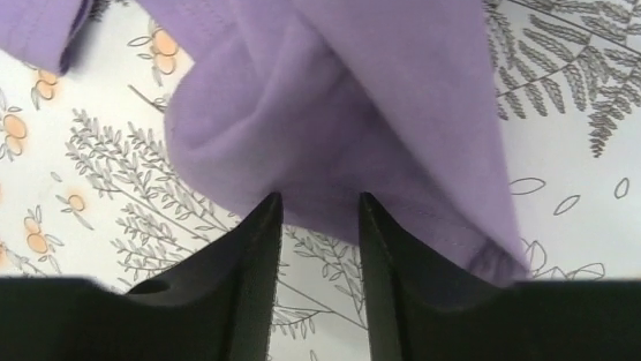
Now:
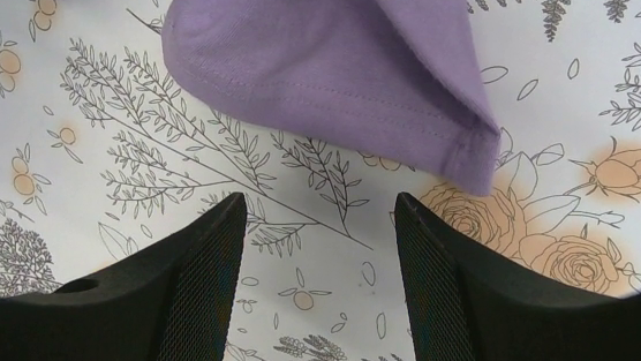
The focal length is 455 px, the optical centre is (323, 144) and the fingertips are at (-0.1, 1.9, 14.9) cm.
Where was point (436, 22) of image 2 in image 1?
[461, 149]
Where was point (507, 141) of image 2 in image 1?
[540, 255]
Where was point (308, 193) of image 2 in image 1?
[322, 282]
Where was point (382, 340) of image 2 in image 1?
out of view
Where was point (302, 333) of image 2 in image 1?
out of view
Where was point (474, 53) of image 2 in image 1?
[506, 171]
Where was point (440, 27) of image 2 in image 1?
[467, 155]
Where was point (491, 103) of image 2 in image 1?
[522, 219]
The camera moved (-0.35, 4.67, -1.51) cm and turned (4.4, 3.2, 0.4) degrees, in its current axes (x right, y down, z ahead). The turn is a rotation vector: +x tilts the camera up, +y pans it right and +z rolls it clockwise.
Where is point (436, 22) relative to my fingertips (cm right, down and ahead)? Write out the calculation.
Same point in image 1: (461, 149)
Lens distortion: small
With the camera's turn undone = (461, 149) rotated by (-4.4, -3.2, -0.4) degrees = (434, 183)
Disparity in y = 183 − 22 = 161 px
Pixels from centre = 183 − 144 = 39 px
Depth = (focal length × move down − pixels from centre × move ahead) ÷ disparity = (455 × 4.67 − 39 × (-1.51)) ÷ 161 = (2124.85 − (-58.89)) ÷ 161 = 2183.74 ÷ 161 = 13.6 cm
Right of the camera = (x − centre x) × depth ÷ focal length = (436 − 323) × 13.6 ÷ 455 = 3.4 cm
Down from the camera = (y − centre y) × depth ÷ focal length = (22 − 144) × 13.6 ÷ 455 = -3.6 cm
Offset = (right, down, depth) − fingertips = (3.4, -3.6, 13.6) − (-0.1, 1.9, 14.9) = (3.5, -5.5, -1.3) cm
Between the fingers? no
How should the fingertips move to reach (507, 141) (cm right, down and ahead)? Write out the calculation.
Same point in image 1: (540, 255)
Lens distortion: small
With the camera's turn undone = (540, 255) rotated by (-4.4, -3.2, -0.4) degrees = (515, 288)
Disparity in y = 288 − 141 = 147 px
Pixels from centre = 288 − 144 = 144 px
Depth = (focal length × move down − pixels from centre × move ahead) ÷ disparity = (455 × 4.67 − 144 × (-1.51)) ÷ 147 = (2124.85 − (-217.44)) ÷ 147 = 2342.29 ÷ 147 = 15.9 cm
Right of the camera = (x − centre x) × depth ÷ focal length = (507 − 323) × 15.9 ÷ 455 = 6.4 cm
Down from the camera = (y − centre y) × depth ÷ focal length = (141 − 144) × 15.9 ÷ 455 = -0.1 cm
Offset = (right, down, depth) − fingertips = (6.4, -0.1, 15.9) − (-0.1, 1.9, 14.9) = (6.5, -2.0, 1.0) cm
Between the fingers? no
